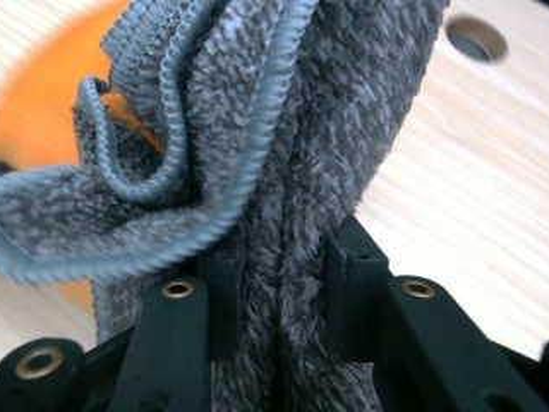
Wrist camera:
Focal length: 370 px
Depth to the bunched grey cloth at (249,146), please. About 7.5cm.
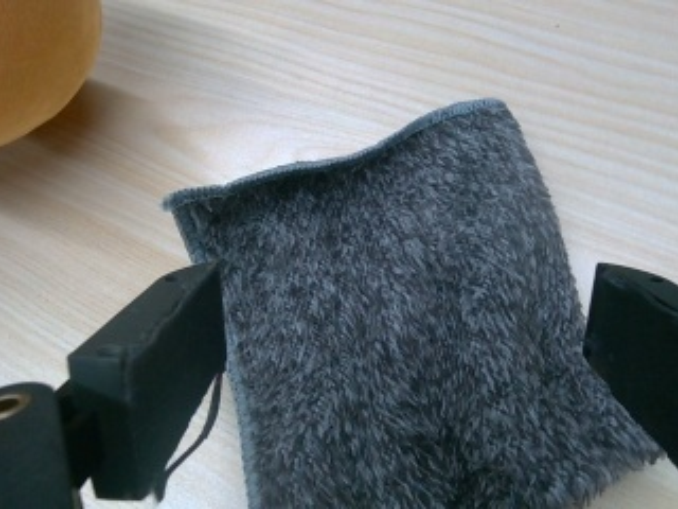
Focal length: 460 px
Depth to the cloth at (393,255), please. About 16.4cm.
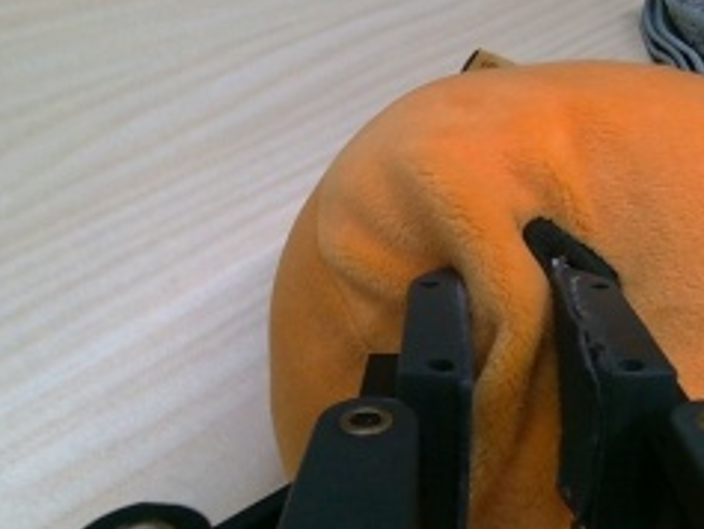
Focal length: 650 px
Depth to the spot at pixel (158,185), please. About 21.0cm.
